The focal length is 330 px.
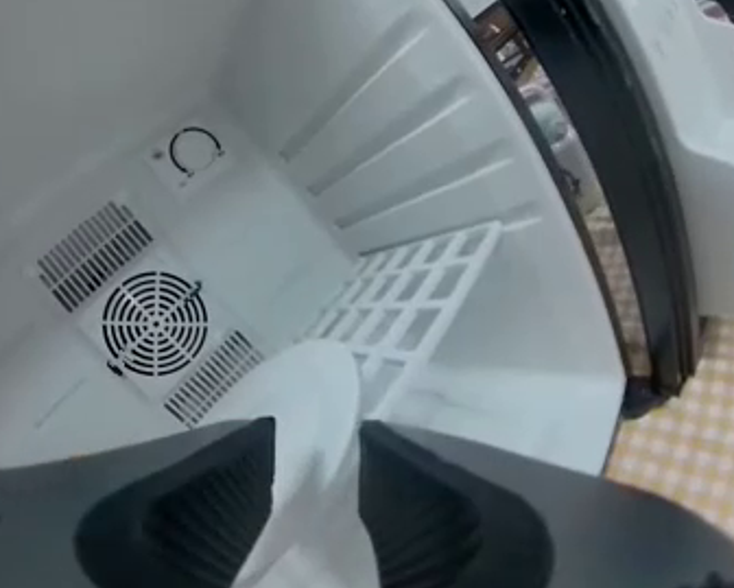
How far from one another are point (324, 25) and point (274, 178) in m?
0.151

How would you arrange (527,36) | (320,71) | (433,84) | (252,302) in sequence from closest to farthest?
(527,36), (433,84), (320,71), (252,302)

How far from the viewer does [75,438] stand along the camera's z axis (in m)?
0.186

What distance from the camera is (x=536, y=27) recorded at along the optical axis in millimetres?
121

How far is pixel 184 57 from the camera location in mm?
169

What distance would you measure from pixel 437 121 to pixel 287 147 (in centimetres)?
13.7

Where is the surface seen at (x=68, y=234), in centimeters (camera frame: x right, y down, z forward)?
(-22.1, -3.9, 18.5)

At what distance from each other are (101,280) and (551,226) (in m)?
0.310

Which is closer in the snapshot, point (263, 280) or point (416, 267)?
point (416, 267)

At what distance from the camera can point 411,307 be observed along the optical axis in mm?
194

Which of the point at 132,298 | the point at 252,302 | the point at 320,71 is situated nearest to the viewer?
the point at 320,71

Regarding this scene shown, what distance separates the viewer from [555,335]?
24.7 cm

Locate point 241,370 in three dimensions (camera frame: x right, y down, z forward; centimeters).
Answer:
(-10.3, 6.6, 26.3)

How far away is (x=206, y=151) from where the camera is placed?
247 mm

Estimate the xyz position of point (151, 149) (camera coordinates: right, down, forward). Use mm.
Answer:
(-176, -117, 220)

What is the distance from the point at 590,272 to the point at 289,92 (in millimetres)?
240

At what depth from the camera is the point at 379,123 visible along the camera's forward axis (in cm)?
19.2

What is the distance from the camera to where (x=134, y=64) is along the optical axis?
0.139 m

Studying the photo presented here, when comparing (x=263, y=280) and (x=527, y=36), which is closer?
(x=527, y=36)

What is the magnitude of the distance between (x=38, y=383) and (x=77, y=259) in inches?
3.93

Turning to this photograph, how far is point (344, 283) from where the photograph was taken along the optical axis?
1.018 feet

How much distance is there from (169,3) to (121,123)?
10.6 cm

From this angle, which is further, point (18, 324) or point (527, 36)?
point (18, 324)
